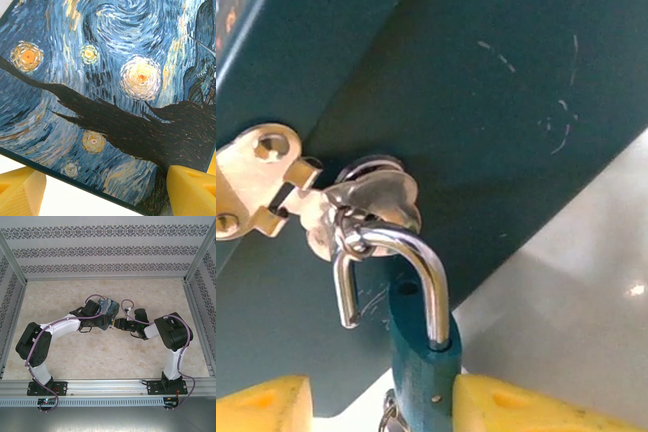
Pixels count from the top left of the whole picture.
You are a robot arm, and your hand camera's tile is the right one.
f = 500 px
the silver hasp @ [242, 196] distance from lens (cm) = 7.3
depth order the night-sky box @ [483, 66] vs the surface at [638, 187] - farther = surface at [638, 187]
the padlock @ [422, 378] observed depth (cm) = 9.2
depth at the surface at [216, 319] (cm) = 10.2
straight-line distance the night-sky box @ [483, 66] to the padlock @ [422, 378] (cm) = 5.5
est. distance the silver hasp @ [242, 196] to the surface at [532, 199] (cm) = 5.7
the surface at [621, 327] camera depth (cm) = 9.3
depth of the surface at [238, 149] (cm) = 6.8
